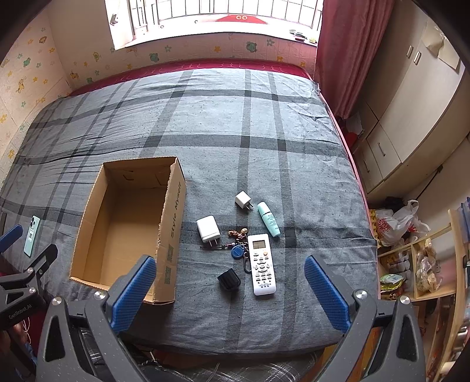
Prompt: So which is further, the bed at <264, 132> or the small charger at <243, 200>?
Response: The bed.

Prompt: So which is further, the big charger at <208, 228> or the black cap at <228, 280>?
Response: The big charger.

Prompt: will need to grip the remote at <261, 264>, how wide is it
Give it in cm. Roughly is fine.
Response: 5 cm.

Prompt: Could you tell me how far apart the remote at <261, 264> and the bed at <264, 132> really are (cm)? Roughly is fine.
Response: 42 cm.

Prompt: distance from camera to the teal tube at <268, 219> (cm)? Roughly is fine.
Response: 41 cm.

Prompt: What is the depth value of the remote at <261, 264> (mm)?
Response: 367 mm.

